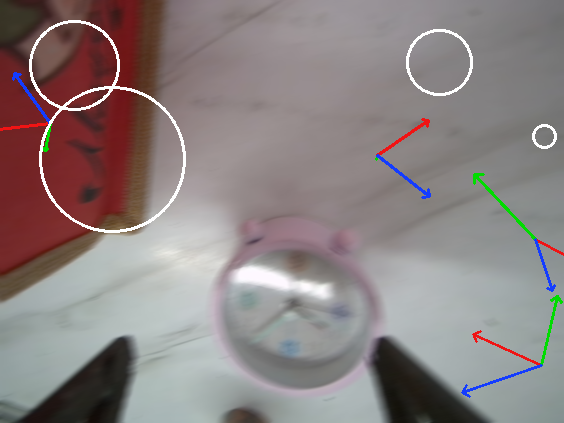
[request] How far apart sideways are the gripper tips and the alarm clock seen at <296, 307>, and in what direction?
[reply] right by 2.3cm
